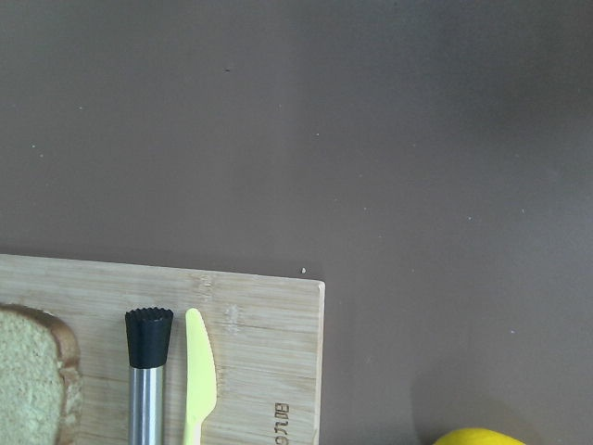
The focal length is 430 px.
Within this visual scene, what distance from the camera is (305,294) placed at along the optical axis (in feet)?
0.962

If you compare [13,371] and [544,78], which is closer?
[544,78]

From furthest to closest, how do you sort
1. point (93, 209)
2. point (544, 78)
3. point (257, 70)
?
point (93, 209), point (257, 70), point (544, 78)

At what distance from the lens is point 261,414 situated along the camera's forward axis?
0.986 ft

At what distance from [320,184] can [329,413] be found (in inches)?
6.43

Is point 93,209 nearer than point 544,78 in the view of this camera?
No

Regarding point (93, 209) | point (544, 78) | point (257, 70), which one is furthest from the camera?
point (93, 209)

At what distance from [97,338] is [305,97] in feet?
0.793

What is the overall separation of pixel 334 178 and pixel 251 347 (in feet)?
0.435

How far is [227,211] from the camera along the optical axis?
1.060ft

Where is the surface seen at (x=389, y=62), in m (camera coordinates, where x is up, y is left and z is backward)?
(0.109, -0.063, -0.295)

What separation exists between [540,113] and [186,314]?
0.272 metres

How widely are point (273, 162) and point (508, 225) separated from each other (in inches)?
6.51

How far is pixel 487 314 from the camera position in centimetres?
28.3

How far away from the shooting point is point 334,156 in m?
0.305

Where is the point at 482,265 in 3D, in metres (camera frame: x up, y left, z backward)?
(-0.029, -0.122, -0.283)

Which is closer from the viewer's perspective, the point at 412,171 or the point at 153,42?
the point at 412,171

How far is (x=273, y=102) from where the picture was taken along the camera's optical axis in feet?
1.032

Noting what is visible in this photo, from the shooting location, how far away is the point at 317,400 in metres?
0.295

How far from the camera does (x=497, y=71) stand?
0.918ft

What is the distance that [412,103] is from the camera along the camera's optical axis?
0.292 meters

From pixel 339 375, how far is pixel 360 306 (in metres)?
0.052

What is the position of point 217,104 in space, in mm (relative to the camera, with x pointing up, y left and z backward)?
(88, 61, -325)
